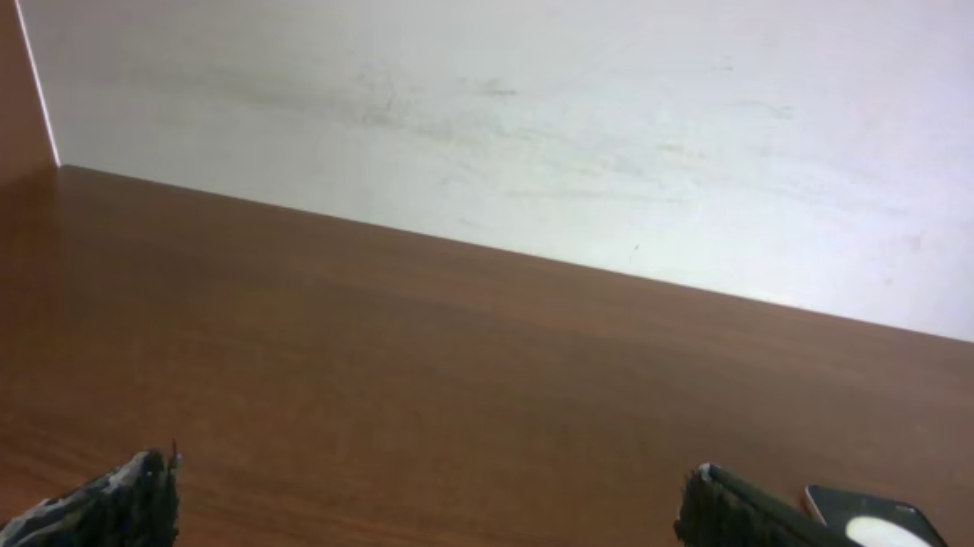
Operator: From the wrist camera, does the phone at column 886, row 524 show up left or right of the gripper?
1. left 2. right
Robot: 2
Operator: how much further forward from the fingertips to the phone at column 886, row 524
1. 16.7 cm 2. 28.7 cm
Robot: 1
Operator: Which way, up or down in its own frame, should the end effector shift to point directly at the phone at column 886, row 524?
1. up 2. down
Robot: 2
